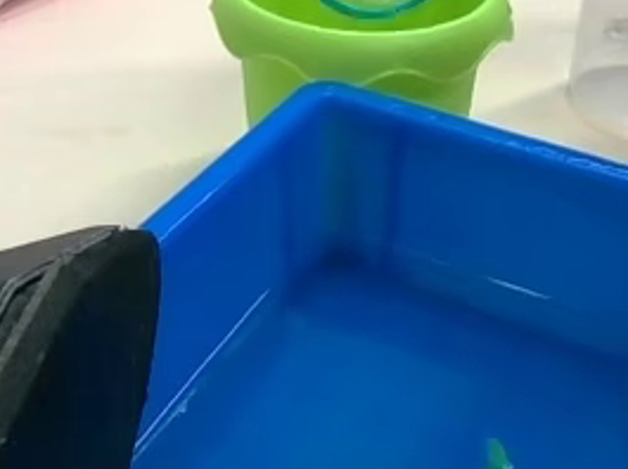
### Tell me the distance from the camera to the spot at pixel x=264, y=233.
From the viewpoint of this photo, the spot at pixel x=264, y=233 is 29.1cm away.

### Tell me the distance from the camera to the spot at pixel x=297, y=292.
From the viewpoint of this photo, the spot at pixel x=297, y=292 is 32.0cm away.

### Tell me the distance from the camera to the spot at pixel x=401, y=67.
From the viewpoint of this photo, the spot at pixel x=401, y=67 is 30.8cm away.

